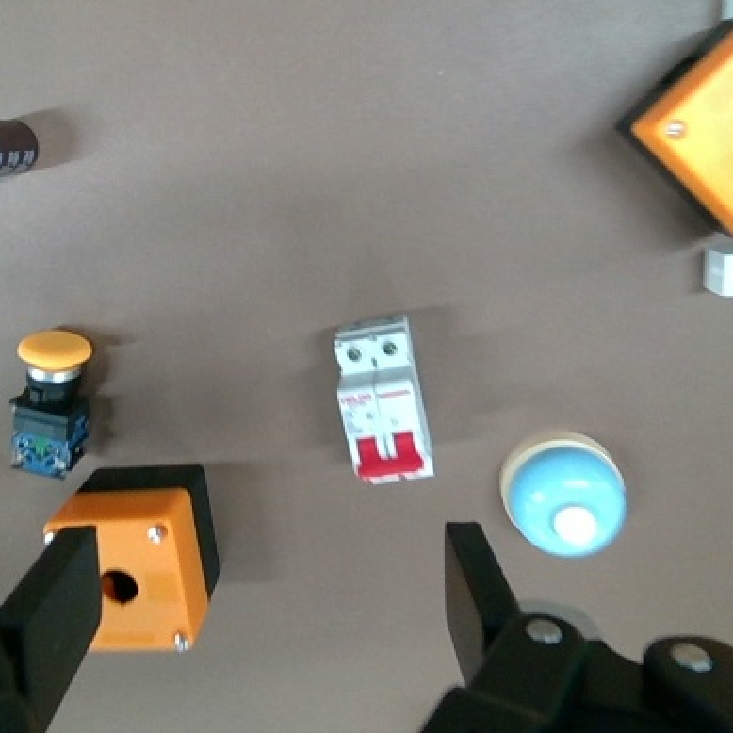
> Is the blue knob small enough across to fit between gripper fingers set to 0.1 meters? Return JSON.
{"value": true}
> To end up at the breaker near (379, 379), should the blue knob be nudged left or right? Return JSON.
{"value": "left"}
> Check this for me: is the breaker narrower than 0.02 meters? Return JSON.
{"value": false}
